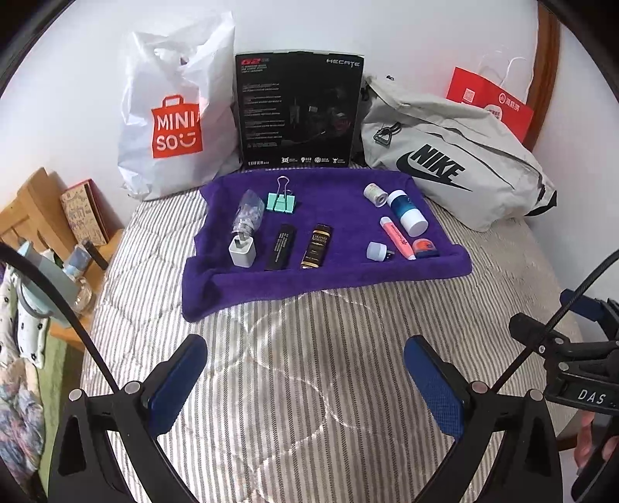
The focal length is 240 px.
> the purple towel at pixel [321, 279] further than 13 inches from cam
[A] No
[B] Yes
A
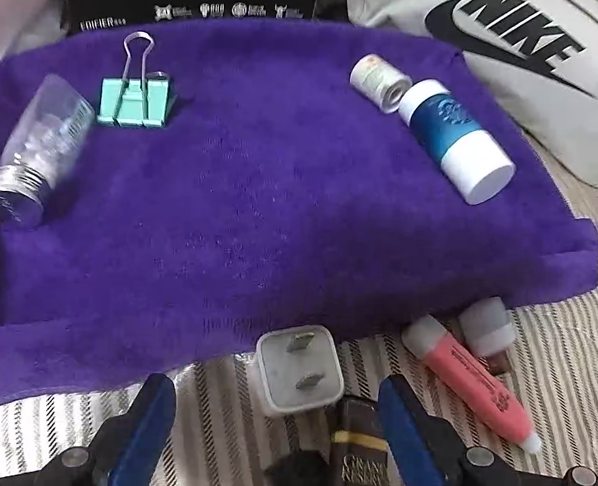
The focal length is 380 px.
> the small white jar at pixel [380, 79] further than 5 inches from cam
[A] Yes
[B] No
A
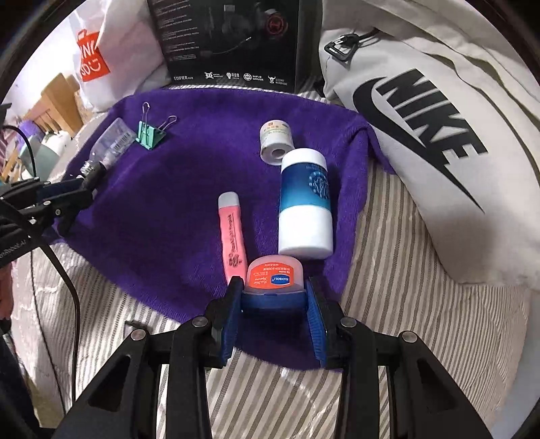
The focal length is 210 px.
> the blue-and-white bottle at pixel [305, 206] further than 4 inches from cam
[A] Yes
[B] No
A
